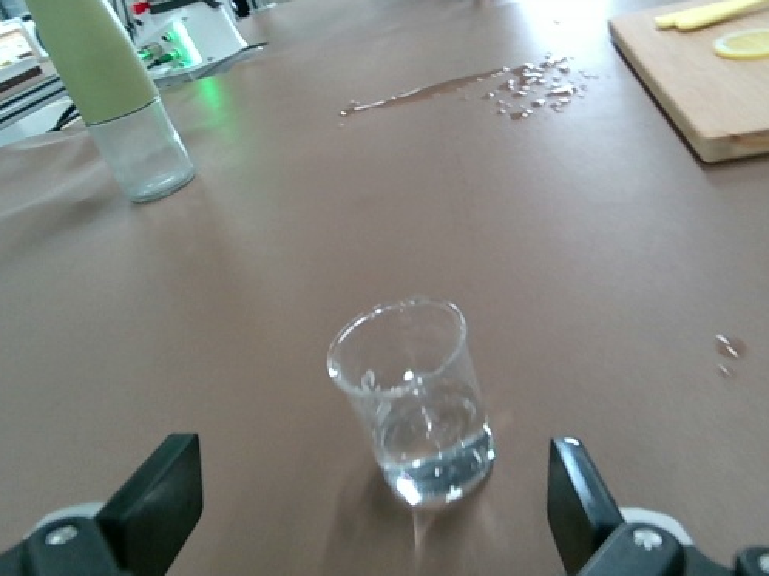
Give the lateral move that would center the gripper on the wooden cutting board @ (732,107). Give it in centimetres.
right: 21.4 centimetres
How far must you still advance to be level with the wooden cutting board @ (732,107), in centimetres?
22.9 centimetres
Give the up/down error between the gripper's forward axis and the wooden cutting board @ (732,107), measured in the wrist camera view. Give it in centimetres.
up: 11.4 centimetres
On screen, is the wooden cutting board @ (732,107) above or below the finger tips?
above
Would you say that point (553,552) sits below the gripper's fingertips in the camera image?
yes
